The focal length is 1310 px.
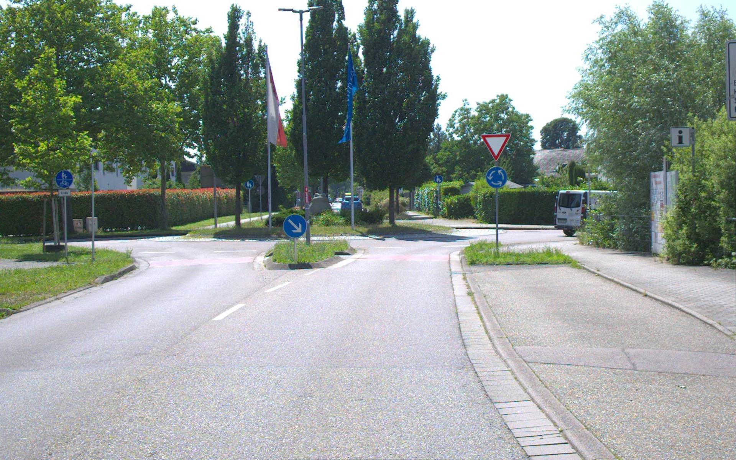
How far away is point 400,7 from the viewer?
5763 cm

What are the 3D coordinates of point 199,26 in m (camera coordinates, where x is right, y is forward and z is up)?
(-9.50, 75.06, 11.28)

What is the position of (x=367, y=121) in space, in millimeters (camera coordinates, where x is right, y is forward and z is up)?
(70, 57928, 4552)

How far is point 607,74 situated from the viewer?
39.7 m

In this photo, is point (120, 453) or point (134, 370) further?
point (134, 370)

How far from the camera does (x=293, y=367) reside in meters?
12.3

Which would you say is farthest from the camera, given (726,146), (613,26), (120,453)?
(613,26)

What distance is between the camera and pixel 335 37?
211 ft

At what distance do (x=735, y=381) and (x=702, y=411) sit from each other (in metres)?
1.82

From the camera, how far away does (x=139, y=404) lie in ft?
32.5

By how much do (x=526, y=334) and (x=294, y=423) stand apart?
261 inches

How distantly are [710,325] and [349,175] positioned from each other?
1924 inches

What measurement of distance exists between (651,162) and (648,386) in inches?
939

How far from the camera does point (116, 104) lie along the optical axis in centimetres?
6486

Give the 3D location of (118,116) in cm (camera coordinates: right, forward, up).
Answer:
(-1214, 6445, 531)

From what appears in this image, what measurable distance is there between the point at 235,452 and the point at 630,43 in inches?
1171

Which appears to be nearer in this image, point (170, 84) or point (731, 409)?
point (731, 409)

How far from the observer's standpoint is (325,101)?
6377 cm

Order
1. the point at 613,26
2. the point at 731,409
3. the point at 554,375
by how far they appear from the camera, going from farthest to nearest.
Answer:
the point at 613,26 > the point at 554,375 > the point at 731,409

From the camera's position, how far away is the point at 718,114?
33618 millimetres

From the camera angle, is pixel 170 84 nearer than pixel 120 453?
No

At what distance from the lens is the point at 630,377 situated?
38.4ft

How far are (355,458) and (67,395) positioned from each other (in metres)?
3.48
